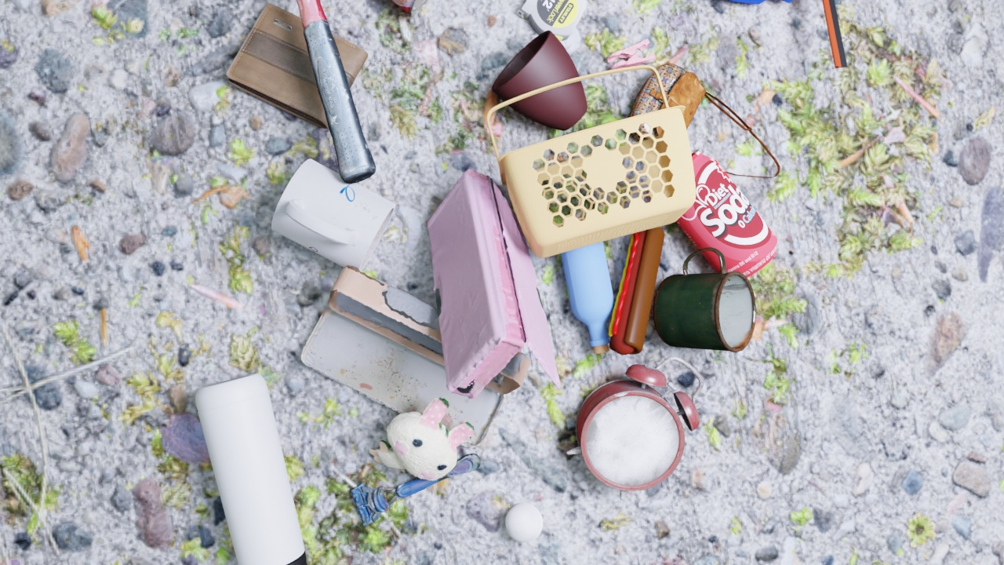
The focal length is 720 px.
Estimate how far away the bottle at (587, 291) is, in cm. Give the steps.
Opposite edges: (581, 247), (602, 353)
Real size ≈ 11.8 cm
Size in pixels = √((602 − 581)² + (353 − 247)²) = 108 px
Distance from the camera = focal length × real size ÷ size in pixels = 720 × 11.8 ÷ 108 = 78.7 cm
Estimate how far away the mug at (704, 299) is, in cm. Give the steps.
Opposite edges: (706, 247), (705, 349)
Real size ≈ 11.0 cm
Size in pixels = √((706 − 705)² + (349 − 247)²) = 102 px
Distance from the camera = focal length × real size ÷ size in pixels = 720 × 11.0 ÷ 102 = 77.6 cm
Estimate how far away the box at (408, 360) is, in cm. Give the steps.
Opposite edges: (330, 293), (519, 387)
Real size ≈ 21.8 cm
Size in pixels = √((519 − 330)² + (387 − 293)²) = 211 px
Distance from the camera = focal length × real size ÷ size in pixels = 720 × 21.8 ÷ 211 = 74.4 cm
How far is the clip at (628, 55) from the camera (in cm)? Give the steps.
Opposite edges: (606, 58), (650, 43)
Real size ≈ 5.4 cm
Size in pixels = √((650 − 606)² + (58 − 43)²) = 46 px
Distance from the camera = focal length × real size ÷ size in pixels = 720 × 5.4 ÷ 46 = 84.5 cm
